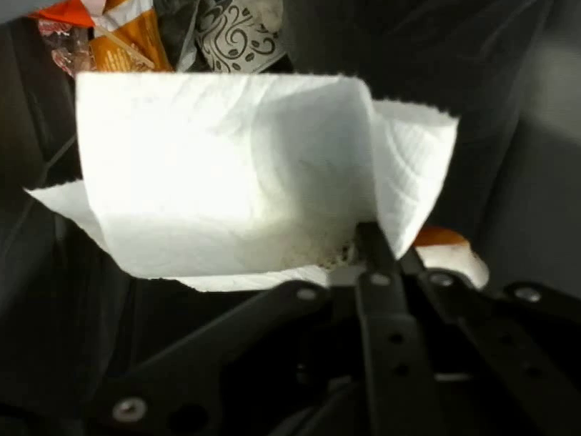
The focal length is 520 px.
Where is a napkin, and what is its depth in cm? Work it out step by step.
Location: (222, 169)
Opposite edges: (82, 180), (443, 185)
Size in the image = √((443 - 82)² + (185 - 180)²) = 361 px
True size ≈ 11.6 cm
Depth = focal length · true size / size in the image = 520 · 11.6 / 361 = 16.7 cm
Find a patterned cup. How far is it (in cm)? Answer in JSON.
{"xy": [241, 38], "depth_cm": 44.0}
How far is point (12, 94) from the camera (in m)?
0.386
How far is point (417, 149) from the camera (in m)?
0.153
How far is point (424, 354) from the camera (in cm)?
9.3
